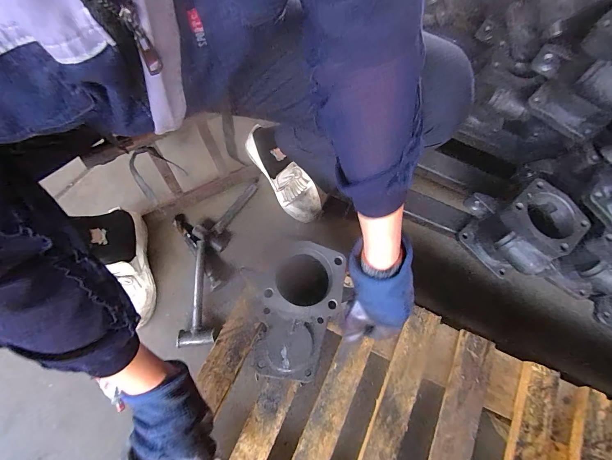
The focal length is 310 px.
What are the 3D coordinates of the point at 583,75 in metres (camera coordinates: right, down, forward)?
(0.400, -0.223, 0.441)

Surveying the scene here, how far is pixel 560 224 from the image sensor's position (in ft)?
1.553

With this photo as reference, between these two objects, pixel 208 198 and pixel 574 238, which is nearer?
pixel 574 238

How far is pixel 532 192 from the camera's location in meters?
0.467

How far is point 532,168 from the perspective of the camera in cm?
55.5

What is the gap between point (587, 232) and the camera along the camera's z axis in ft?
1.495

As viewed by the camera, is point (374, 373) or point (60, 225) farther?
point (374, 373)

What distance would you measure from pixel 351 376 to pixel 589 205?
43.9 cm

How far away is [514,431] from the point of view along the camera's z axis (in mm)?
479

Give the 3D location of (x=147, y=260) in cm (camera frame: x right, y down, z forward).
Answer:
(-33.4, 6.3, 64.3)

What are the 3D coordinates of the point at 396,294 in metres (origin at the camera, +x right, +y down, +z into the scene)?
(0.106, 0.075, 0.357)

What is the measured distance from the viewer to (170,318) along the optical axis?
0.614m

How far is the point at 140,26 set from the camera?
151mm

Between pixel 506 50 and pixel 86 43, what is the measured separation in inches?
26.95

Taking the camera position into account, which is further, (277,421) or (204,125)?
(204,125)

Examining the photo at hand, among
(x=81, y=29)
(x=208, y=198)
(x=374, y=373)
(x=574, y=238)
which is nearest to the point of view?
(x=81, y=29)

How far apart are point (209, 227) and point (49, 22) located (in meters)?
0.562

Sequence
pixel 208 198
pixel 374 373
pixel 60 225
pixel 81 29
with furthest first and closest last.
pixel 208 198 → pixel 374 373 → pixel 60 225 → pixel 81 29

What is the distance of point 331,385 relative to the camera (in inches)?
18.62

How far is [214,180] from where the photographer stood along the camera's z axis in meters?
0.681

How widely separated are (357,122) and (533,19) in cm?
46.2

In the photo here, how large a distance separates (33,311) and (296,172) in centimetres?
49.3

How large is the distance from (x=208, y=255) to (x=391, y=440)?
0.460 metres
